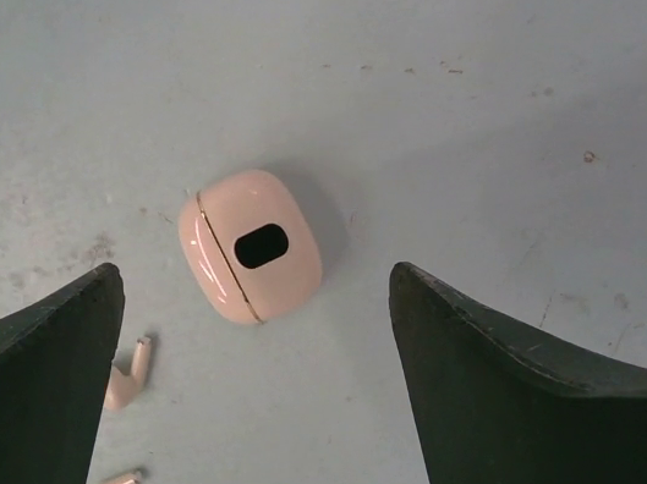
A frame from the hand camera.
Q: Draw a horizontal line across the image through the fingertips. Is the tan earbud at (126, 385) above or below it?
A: below
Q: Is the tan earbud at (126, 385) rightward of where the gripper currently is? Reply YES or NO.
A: NO
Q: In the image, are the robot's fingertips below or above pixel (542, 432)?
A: above
